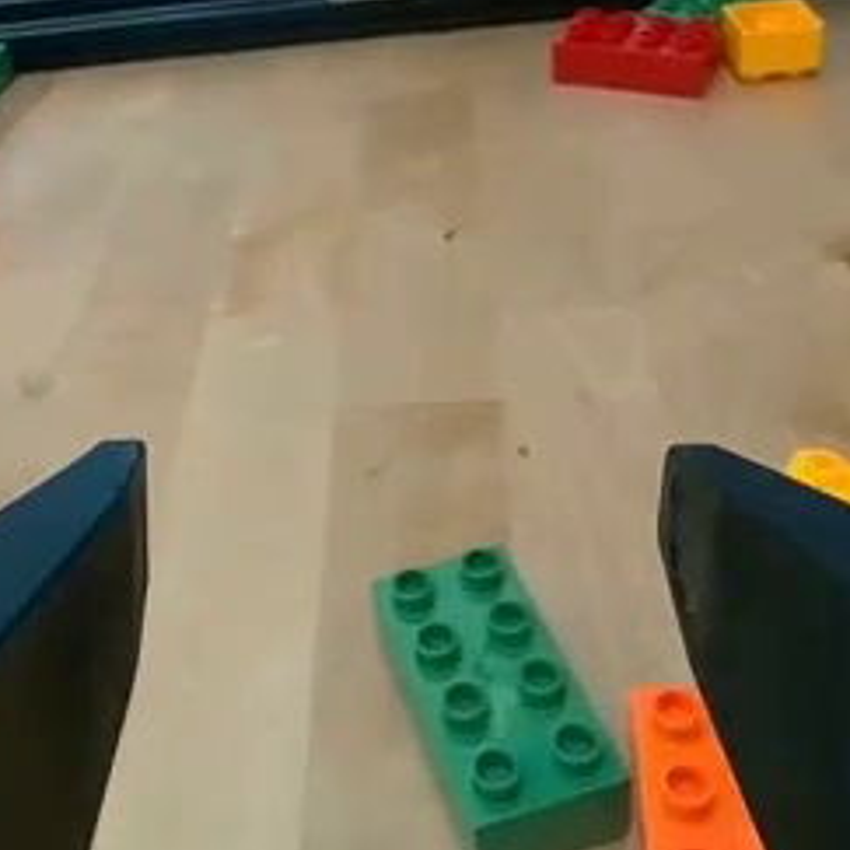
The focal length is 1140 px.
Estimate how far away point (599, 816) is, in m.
0.213
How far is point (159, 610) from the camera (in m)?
0.283
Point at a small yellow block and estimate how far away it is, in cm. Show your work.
Pixel: (771, 26)
Edge pixels: (725, 38), (823, 38)
Size in the image = 823 − 725 = 98 px
True size ≈ 3.8 cm
Depth = focal length × true size ÷ size in the image = 1140 × 3.8 ÷ 98 = 44.2 cm
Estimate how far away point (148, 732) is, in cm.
25.4
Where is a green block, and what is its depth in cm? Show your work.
Pixel: (522, 753)
Edge pixels: (421, 741), (573, 678)
Size in the image = √((573 − 421)² + (741 − 678)²) = 165 px
True size ≈ 3.3 cm
Depth = focal length × true size ÷ size in the image = 1140 × 3.3 ÷ 165 = 22.8 cm
